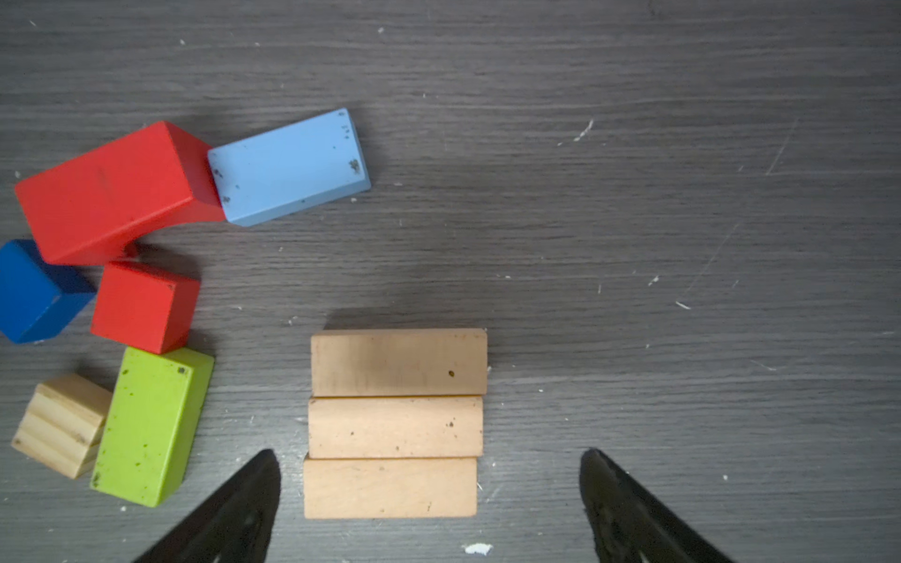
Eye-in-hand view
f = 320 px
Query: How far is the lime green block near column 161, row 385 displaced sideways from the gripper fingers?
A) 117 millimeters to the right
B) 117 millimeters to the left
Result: B
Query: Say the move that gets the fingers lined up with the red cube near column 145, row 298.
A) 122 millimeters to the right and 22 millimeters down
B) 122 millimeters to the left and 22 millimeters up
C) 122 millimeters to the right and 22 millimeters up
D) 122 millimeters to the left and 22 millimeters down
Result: B
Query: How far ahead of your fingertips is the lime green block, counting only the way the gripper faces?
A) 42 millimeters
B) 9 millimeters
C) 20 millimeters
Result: A
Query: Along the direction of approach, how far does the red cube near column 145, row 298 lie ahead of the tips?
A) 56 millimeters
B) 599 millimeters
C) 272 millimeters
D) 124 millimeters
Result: A
